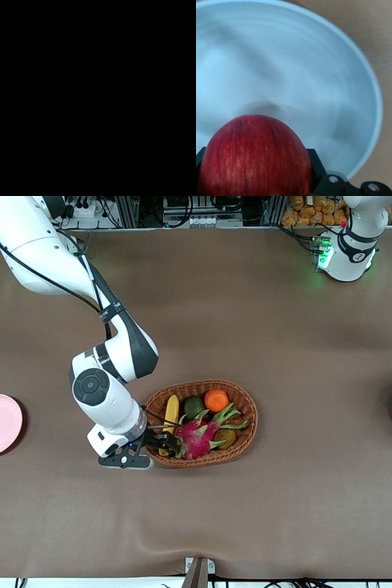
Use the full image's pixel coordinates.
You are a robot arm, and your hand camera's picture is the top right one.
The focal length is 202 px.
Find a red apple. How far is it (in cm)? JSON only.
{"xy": [254, 160], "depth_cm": 10.6}
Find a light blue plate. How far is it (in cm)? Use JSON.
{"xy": [249, 59], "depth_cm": 15.4}
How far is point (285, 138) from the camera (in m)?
0.122
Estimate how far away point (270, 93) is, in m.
0.167
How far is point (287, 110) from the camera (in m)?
0.174
